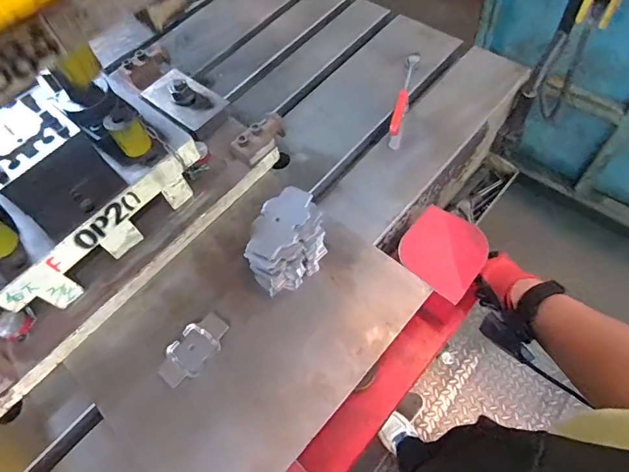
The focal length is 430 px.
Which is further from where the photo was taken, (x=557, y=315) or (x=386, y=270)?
(x=386, y=270)

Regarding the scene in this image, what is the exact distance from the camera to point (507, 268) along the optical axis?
0.62m

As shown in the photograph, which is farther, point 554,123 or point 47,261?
point 554,123

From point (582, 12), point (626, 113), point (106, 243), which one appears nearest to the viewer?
point (106, 243)

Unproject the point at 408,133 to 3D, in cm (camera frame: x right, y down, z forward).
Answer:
(16.2, -17.7, 74.3)

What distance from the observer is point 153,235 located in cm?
66.9

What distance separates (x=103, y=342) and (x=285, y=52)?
635mm

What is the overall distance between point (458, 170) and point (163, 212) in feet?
1.75

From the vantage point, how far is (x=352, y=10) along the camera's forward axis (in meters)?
0.92

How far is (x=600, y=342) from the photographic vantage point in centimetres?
48.0

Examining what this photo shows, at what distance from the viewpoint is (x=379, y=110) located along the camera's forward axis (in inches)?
29.72

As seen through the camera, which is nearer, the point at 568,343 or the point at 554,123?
the point at 568,343

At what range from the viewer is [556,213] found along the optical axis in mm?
2269

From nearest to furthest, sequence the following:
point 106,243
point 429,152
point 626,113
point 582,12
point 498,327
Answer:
1. point 498,327
2. point 106,243
3. point 429,152
4. point 582,12
5. point 626,113

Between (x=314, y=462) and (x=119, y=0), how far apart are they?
0.58 meters

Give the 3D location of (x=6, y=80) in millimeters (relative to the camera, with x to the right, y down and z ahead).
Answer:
(-295, -149, 412)

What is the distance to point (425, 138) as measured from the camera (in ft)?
2.45

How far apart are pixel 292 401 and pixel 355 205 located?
31.0cm

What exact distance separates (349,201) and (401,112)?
0.18 metres

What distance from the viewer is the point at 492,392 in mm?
1475

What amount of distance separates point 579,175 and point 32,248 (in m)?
2.33

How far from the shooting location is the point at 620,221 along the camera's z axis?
2198 mm

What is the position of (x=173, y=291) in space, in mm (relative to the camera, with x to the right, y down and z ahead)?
(-211, 83, 642)
